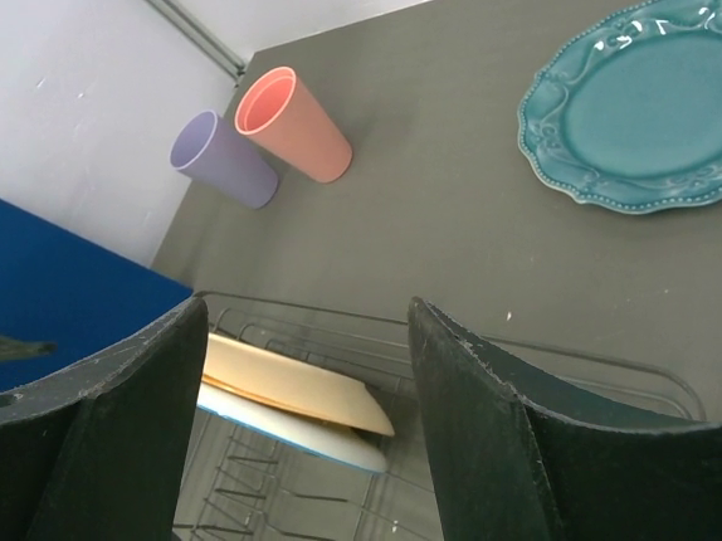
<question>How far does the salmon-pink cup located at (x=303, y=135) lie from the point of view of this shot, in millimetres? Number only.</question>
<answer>533</answer>
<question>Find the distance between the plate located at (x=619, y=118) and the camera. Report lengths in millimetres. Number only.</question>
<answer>400</answer>
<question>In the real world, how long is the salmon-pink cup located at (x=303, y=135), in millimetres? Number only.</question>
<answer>141</answer>
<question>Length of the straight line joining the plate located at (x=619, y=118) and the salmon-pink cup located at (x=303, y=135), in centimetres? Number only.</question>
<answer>29.5</answer>
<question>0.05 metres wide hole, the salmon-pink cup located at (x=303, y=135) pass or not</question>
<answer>no</answer>
